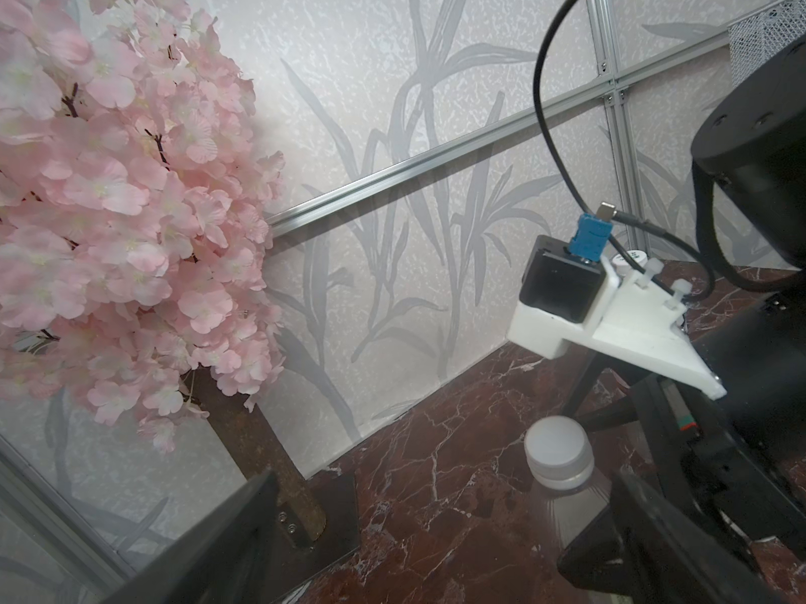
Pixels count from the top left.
What's the grasp width for the plain white bottle cap at (555, 441)?
=> 3.9 cm
what is distance of the plain white bottle cap at (555, 441) to the camera
=> 21.7 cm
